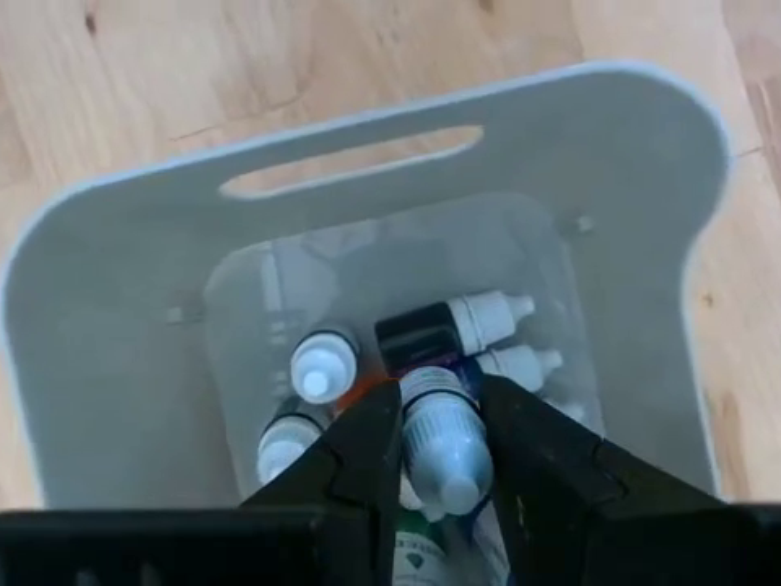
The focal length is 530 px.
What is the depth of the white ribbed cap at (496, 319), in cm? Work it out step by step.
True size ≈ 1.3 cm
Edges: (487, 292), (502, 337)
Size in the image = √((502 - 487)² + (337 - 292)²) = 47 px
Depth = focal length · true size / size in the image = 530 · 1.3 / 47 = 14.7 cm
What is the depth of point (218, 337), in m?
0.160
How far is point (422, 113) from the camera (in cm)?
9.7
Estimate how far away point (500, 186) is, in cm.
15.1
